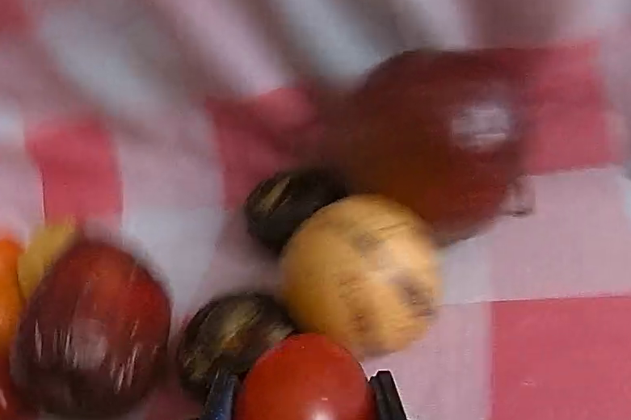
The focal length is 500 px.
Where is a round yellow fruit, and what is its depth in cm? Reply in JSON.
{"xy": [360, 273], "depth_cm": 12.8}
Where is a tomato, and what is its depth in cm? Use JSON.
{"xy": [301, 419], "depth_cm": 9.9}
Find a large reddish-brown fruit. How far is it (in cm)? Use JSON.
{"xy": [90, 339], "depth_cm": 14.2}
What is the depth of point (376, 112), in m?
0.143
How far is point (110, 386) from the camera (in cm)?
14.6
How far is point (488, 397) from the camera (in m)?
0.131
